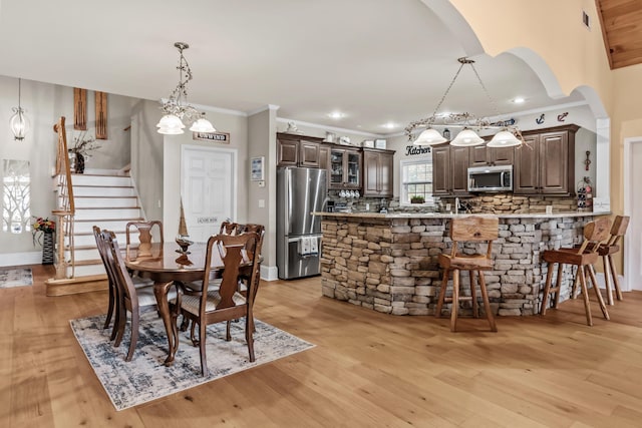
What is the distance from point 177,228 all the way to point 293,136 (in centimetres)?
229

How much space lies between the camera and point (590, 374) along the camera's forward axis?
259 centimetres

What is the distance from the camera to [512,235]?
3963 mm

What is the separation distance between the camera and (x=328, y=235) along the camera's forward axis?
4.85 metres

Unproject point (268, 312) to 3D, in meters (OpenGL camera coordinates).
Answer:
(-0.57, -1.06, -4.07)

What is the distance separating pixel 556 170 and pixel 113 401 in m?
5.86

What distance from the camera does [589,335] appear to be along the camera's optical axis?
335cm

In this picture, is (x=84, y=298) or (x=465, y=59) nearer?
(x=465, y=59)

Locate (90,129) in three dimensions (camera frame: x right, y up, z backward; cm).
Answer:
(-476, 174, -783)

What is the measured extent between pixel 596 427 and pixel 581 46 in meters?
4.06

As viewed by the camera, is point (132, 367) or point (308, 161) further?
point (308, 161)

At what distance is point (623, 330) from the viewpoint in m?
3.48

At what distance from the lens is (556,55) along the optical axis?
3713mm

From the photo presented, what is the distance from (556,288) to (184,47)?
4.46 meters

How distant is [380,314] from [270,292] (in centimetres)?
164

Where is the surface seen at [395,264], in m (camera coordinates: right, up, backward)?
(0.78, -0.53, -3.97)

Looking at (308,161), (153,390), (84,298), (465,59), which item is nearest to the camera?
(153,390)

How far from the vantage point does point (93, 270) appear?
5.18 meters

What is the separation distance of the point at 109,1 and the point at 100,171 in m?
6.00

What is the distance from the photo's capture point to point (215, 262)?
9.16 ft

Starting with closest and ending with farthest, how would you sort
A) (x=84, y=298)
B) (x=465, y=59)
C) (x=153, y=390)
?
(x=153, y=390)
(x=465, y=59)
(x=84, y=298)

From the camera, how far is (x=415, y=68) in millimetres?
4109

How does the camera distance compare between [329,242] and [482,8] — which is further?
[329,242]
